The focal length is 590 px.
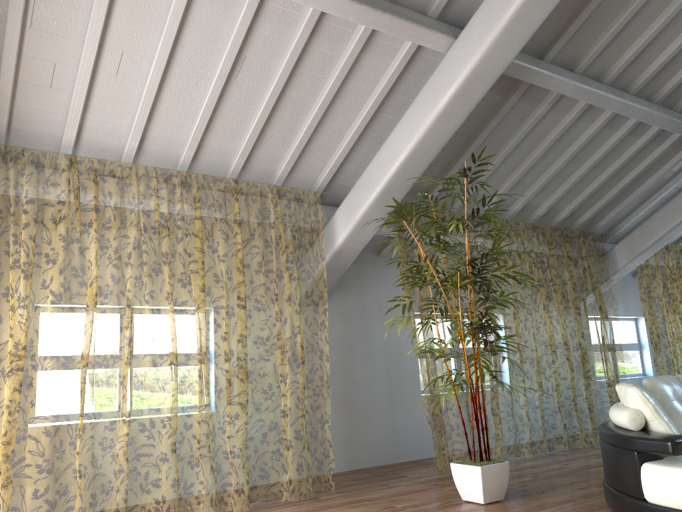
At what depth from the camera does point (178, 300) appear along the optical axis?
11.1 metres

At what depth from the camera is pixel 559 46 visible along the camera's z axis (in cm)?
487

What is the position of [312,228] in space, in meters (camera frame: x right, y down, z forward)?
(-0.52, -0.51, 10.87)

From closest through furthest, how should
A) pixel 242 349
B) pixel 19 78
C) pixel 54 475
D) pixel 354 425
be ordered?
1. pixel 19 78
2. pixel 354 425
3. pixel 54 475
4. pixel 242 349

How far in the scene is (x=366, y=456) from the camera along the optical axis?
6077 mm

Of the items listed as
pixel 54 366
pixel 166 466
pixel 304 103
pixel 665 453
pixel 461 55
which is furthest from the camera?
pixel 54 366

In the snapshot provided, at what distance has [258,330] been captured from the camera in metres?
10.6

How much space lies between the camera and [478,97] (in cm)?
432

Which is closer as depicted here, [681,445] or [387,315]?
[681,445]

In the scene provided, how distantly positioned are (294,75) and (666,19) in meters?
3.22

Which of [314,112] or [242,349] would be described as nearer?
[314,112]

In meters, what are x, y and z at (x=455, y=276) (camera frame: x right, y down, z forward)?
(0.84, 0.15, 4.36)

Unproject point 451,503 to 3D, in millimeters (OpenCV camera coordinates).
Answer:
(793, 1764, 4223)

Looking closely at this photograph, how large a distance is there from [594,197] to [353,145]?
356 cm

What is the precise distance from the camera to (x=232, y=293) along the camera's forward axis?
9.80m

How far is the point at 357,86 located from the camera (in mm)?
4658

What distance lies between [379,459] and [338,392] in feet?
2.79

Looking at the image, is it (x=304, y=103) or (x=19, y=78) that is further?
(x=304, y=103)

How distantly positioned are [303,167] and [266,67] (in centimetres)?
113

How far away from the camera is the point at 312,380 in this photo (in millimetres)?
10203

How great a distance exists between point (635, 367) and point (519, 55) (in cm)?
655

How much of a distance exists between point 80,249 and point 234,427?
13.6 ft

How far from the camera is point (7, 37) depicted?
11.4 feet
